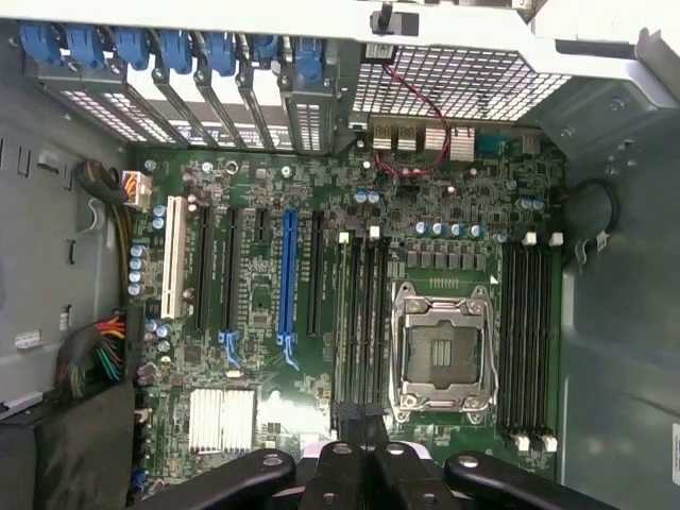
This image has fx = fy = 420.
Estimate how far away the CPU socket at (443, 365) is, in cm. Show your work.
Actual size ≈ 8.3 cm
Opposite edges: (443, 410), (445, 297)
Apparent size = √((445 - 443)² + (410 - 297)²) = 113 px
Distance from the camera = focal length × actual size / apparent size = 420 × 8.3 / 113 = 30.8 cm
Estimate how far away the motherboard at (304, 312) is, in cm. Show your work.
Actual size ≈ 31.0 cm
Opposite edges: (145, 316), (559, 306)
Apparent size = √((559 - 145)² + (316 - 306)²) = 414 px
Distance from the camera = focal length × actual size / apparent size = 420 × 31.0 / 414 = 31.4 cm
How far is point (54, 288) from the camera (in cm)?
23.4
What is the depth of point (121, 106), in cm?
23.4
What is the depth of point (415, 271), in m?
0.31
